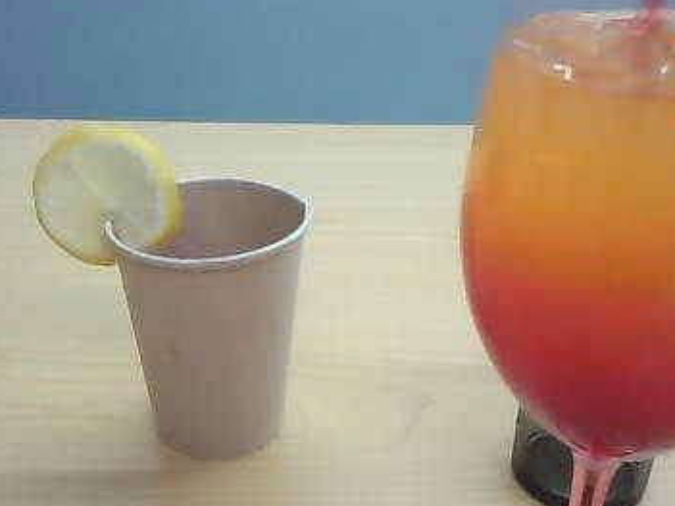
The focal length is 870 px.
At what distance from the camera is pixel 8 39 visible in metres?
0.684

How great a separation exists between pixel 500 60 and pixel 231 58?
54.5cm

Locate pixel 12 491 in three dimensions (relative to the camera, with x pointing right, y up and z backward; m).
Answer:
(-0.123, -0.090, -0.321)

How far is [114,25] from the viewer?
26.80 inches

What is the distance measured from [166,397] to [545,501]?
0.485 ft

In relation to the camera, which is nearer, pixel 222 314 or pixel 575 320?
pixel 575 320

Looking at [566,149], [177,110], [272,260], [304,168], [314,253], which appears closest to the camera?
[566,149]

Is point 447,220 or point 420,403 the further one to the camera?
point 447,220

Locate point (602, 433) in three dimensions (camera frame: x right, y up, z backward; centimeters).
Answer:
(5.5, -3.7, -18.0)

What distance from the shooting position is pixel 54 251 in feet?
1.648

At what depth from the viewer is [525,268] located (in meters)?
0.165

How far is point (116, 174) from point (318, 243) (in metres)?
0.216

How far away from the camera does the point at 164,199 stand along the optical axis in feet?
1.042

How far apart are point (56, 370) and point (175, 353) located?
0.109 m

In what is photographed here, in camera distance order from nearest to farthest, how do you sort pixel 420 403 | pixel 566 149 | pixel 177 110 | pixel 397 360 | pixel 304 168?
1. pixel 566 149
2. pixel 420 403
3. pixel 397 360
4. pixel 304 168
5. pixel 177 110

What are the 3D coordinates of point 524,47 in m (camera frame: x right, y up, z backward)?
(0.035, 0.039, -0.169)

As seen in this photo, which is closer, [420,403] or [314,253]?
[420,403]

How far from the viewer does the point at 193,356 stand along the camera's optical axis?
31.2 cm

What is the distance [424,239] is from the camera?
1.724ft

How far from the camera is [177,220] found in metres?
0.324

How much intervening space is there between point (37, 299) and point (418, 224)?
0.231m

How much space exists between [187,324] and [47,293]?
183 mm

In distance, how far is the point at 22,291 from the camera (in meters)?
0.459
